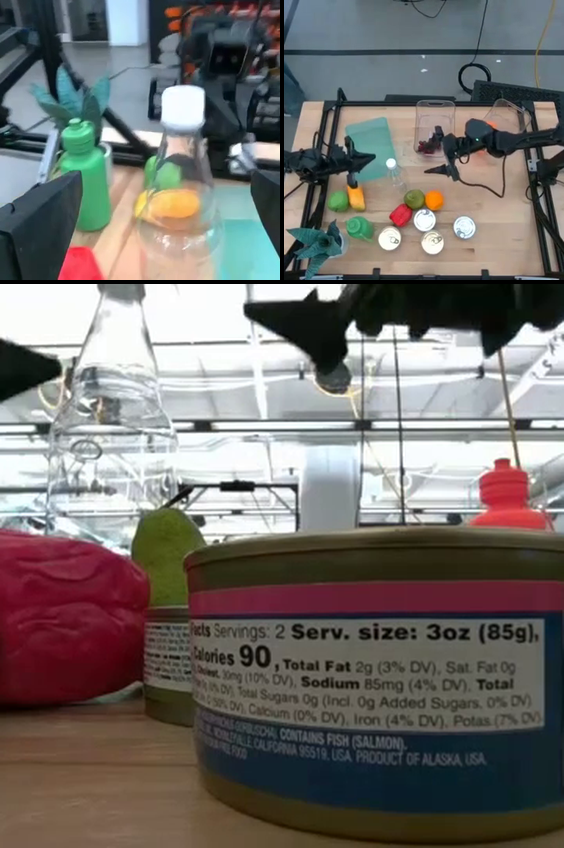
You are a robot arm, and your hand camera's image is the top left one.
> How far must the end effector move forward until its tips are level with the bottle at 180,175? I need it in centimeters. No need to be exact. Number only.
8
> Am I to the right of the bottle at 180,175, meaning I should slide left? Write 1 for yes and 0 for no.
0
